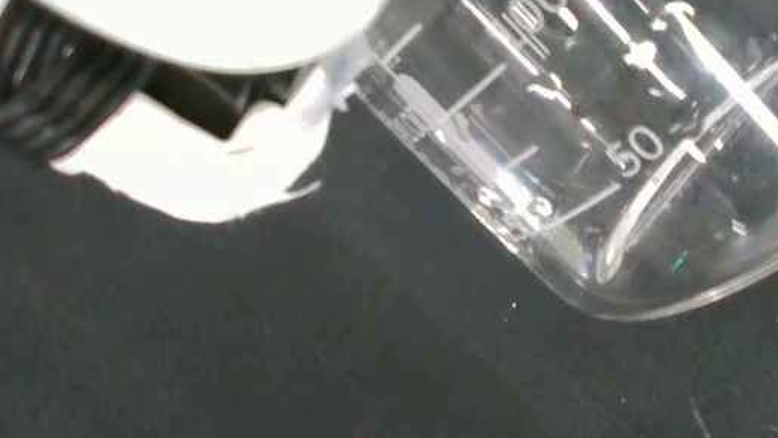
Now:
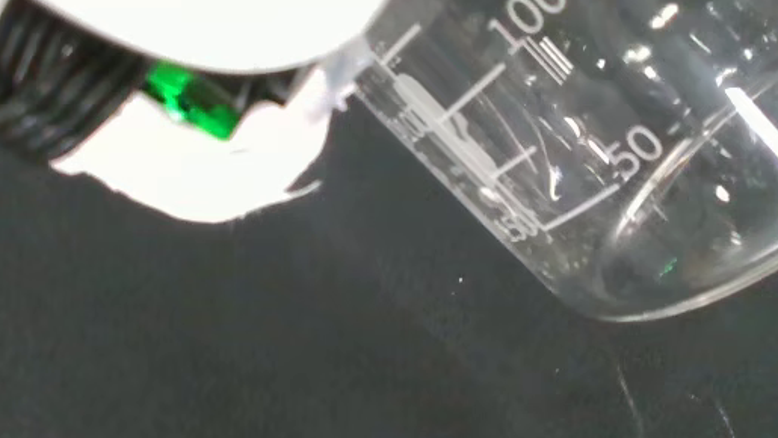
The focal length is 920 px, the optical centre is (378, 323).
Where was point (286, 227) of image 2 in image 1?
[327, 250]
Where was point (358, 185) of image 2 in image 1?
[402, 205]
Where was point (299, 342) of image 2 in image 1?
[342, 371]
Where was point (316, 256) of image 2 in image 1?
[359, 280]
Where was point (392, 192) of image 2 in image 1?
[438, 213]
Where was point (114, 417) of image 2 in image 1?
out of view
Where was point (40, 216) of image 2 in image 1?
[73, 243]
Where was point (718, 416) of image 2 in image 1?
out of view
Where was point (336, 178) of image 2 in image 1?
[378, 199]
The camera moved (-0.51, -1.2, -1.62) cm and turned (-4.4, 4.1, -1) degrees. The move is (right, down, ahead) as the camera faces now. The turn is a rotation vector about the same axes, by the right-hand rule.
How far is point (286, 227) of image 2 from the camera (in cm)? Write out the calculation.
Match in image 1: (327, 250)
Lens distortion: small
Without the rotation = (327, 250) rotated by (4.4, -4.1, 1) degrees = (262, 176)
Parallax in y = 176 - 227 = -51 px
Pixels from centre = 176 - 323 = -147 px
Depth = (focal length * move down - pixels from centre * move ahead) / parallax = (920 * (-1.2) - (-147) * (-1.62)) / (-51) = (-1104 - 238.14) / (-51) = -1342.14 / (-51) = 26.3 cm
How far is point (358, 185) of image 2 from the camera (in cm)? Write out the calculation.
Match in image 1: (402, 205)
Lens distortion: small
Without the rotation = (402, 205) rotated by (4.4, -4.1, 1) degrees = (339, 132)
Parallax in y = 132 - 185 = -53 px
Pixels from centre = 132 - 323 = -191 px
Depth = (focal length * move down - pixels from centre * move ahead) / parallax = (920 * (-1.2) - (-191) * (-1.62)) / (-53) = (-1104 - 309.42) / (-53) = -1413.42 / (-53) = 26.7 cm
